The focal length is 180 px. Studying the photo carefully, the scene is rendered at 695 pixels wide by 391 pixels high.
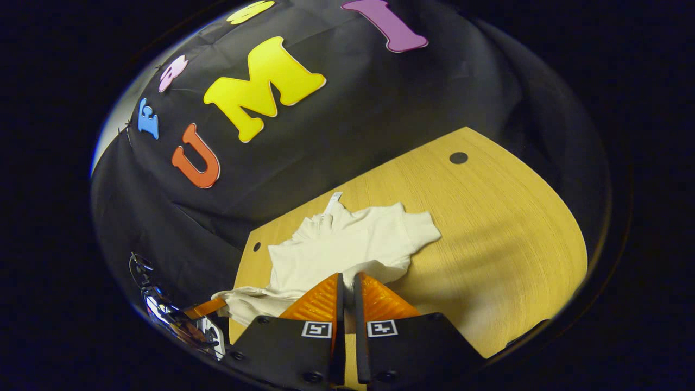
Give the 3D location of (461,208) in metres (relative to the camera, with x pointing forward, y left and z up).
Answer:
(0.317, -0.243, -0.021)

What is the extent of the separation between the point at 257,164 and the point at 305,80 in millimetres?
370

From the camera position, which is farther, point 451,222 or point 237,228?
point 237,228

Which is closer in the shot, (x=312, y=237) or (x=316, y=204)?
(x=312, y=237)

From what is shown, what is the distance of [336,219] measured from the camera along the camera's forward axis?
0.503 meters

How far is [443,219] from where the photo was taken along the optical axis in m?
0.328

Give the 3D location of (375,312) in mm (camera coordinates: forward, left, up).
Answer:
(82, -16, -75)

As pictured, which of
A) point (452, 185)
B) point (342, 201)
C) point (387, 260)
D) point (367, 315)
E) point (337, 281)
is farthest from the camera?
point (342, 201)

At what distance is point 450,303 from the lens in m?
0.202

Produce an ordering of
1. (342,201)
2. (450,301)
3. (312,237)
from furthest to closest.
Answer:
(342,201)
(312,237)
(450,301)

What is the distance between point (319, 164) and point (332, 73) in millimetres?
350

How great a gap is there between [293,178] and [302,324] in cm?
61.0

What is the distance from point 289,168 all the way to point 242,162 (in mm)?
192

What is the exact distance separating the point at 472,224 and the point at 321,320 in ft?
1.089

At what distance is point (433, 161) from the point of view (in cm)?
46.8

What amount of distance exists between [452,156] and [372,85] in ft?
1.087

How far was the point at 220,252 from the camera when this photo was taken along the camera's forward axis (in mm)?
836

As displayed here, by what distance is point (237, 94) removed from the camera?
1.209ft

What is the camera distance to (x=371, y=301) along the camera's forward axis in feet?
0.314

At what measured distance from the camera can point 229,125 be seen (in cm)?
44.7

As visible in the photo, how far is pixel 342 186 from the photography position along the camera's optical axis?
64.3 centimetres

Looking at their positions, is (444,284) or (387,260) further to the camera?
(387,260)

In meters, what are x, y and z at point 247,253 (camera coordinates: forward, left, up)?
(0.704, 0.481, -0.290)
